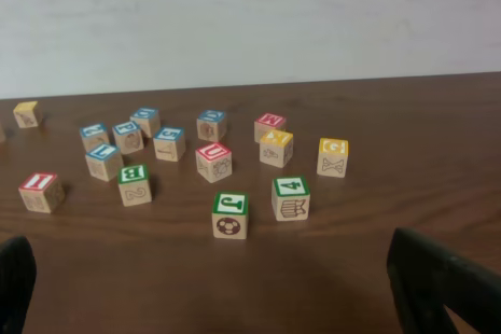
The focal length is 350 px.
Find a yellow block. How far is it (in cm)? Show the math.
Location: (277, 138)
Edges: (264, 135), (290, 140)
Size in the image = sqrt((290 - 264)**2 + (140 - 135)**2) = 26 px
Physical size ~ 3.1 cm
Distance = focal length * physical size / size in the image = 350 * 3.1 / 26 = 41.7 cm
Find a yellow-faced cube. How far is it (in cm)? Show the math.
Location: (332, 162)
Edges: (331, 176), (335, 139)
Size in the image = sqrt((335 - 331)**2 + (176 - 139)**2) = 37 px
Physical size ~ 4.2 cm
Distance = focal length * physical size / size in the image = 350 * 4.2 / 37 = 39.7 cm
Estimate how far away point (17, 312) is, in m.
0.08
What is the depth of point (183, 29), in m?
0.58
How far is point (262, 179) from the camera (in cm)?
39.4
